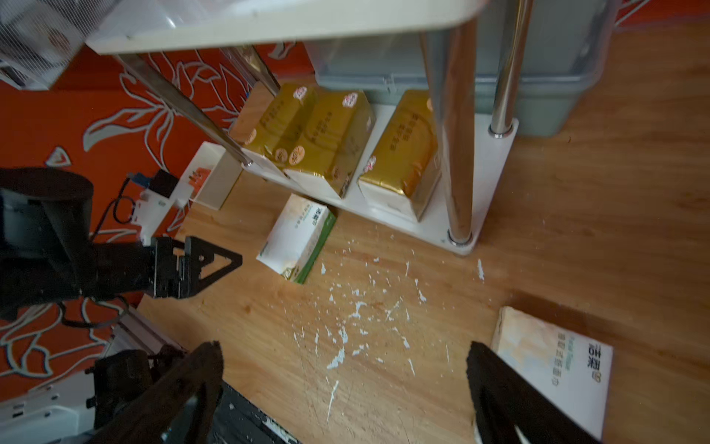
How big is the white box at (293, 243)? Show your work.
Real size: about 13.3 cm
Edges: (278, 272), (316, 203)
Apparent size = sqrt((316 - 278)^2 + (272 - 203)^2) = 79 px
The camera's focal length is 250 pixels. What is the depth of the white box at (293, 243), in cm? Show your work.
Distance = focal length * real size / apparent size = 250 * 13.3 / 79 = 42.1 cm
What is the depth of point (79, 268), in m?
0.247
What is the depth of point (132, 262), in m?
0.279
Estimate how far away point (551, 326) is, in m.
0.258
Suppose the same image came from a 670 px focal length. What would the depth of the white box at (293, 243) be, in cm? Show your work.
Distance = focal length * real size / apparent size = 670 * 13.3 / 79 = 112.8 cm
